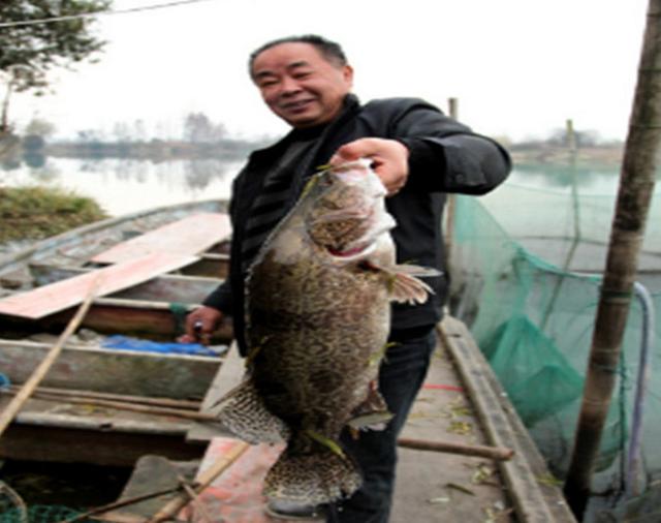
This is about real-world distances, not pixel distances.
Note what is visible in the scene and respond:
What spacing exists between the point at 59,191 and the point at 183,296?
8.91 meters

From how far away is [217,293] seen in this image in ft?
9.12

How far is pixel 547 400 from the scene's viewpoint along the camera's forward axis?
4625mm

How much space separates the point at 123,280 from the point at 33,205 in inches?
286

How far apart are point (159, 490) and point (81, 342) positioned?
9.66ft

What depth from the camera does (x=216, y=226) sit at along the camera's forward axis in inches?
436

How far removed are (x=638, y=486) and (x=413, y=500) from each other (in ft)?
5.41

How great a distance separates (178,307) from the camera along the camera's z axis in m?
5.70

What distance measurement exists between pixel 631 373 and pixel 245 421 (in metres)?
3.05

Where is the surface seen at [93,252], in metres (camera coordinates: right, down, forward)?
(-3.63, -0.13, 9.34)

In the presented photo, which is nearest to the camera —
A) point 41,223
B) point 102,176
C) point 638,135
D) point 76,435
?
point 638,135

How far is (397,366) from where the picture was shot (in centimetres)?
211

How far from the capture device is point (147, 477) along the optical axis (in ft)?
10.5

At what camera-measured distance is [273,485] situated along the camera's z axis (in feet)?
6.13

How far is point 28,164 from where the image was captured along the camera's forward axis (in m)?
46.8

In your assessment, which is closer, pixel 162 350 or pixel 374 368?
pixel 374 368

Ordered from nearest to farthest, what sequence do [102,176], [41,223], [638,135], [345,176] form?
1. [345,176]
2. [638,135]
3. [41,223]
4. [102,176]

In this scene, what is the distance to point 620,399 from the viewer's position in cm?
391

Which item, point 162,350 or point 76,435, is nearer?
point 76,435

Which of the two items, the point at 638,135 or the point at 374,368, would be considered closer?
the point at 374,368

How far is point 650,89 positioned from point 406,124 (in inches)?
73.6

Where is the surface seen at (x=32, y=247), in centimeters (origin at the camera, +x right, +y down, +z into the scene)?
(-400, -19, 820)

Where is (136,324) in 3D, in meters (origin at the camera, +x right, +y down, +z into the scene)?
(-1.87, 0.60, 5.91)
